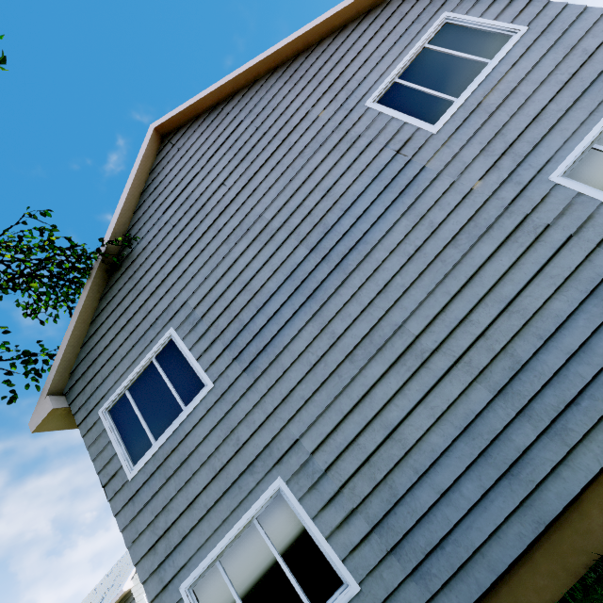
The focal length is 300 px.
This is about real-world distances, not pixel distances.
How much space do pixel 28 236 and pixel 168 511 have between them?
18.6ft

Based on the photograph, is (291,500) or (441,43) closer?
(291,500)

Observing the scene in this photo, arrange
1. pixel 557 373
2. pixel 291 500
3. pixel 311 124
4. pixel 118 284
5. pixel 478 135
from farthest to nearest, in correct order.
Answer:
pixel 118 284
pixel 311 124
pixel 478 135
pixel 291 500
pixel 557 373

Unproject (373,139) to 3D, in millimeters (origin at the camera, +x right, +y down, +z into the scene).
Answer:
(1152, -2583, 4820)

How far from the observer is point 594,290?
3.24 m

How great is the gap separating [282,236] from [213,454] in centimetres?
345

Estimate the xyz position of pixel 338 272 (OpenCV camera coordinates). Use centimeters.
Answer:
(54, -42, 438)

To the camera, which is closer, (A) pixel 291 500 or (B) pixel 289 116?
(A) pixel 291 500

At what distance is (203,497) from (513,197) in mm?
5687

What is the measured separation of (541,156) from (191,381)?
581 cm

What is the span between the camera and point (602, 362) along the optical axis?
3.04 meters

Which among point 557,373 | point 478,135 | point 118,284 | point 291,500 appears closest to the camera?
point 557,373

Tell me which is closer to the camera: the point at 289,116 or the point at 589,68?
the point at 589,68

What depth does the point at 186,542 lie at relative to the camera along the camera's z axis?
13.4 ft

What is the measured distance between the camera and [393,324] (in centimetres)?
389

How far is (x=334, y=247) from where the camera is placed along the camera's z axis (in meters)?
4.53

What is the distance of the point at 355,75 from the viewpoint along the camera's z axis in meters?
5.34

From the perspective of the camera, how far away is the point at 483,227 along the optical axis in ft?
12.5

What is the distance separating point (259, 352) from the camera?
14.7 feet

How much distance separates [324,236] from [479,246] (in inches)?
82.2

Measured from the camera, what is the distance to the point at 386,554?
3252mm

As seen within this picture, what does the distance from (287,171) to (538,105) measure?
363 cm

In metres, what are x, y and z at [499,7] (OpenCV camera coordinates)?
(3.06, -4.54, 4.65)
